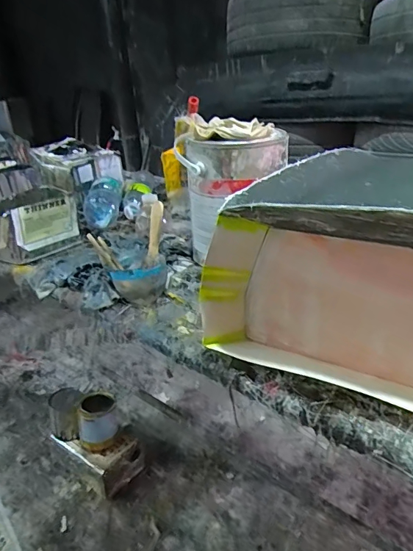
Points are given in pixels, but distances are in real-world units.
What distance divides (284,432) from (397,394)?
938 millimetres

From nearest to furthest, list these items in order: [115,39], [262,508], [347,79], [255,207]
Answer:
[255,207] → [262,508] → [347,79] → [115,39]

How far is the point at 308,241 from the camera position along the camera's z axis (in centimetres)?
41.2

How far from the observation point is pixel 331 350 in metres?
0.441

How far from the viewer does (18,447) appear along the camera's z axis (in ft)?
4.471

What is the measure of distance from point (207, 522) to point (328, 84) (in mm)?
1488

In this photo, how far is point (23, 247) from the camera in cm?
77.1

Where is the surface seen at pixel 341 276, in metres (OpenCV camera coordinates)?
(0.127, 0.001, 0.408)

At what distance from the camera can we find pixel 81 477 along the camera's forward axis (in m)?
1.195

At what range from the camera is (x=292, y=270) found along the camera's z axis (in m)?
0.429

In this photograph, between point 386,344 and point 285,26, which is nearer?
point 386,344

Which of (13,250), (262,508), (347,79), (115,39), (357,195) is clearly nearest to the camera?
(357,195)

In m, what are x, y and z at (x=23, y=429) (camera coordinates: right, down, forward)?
(-0.587, 0.493, 1.390)

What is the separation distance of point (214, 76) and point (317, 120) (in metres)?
0.515

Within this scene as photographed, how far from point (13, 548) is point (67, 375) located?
0.663 m

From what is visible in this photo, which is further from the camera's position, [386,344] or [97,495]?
[97,495]

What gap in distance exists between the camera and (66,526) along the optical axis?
3.550ft

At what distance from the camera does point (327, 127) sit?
1.793m

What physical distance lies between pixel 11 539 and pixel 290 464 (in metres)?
0.728

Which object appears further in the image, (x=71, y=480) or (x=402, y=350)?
(x=71, y=480)

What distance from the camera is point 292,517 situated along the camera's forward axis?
105.4cm

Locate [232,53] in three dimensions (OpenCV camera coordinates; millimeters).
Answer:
(113, -959, 1880)

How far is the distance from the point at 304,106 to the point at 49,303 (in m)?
1.416
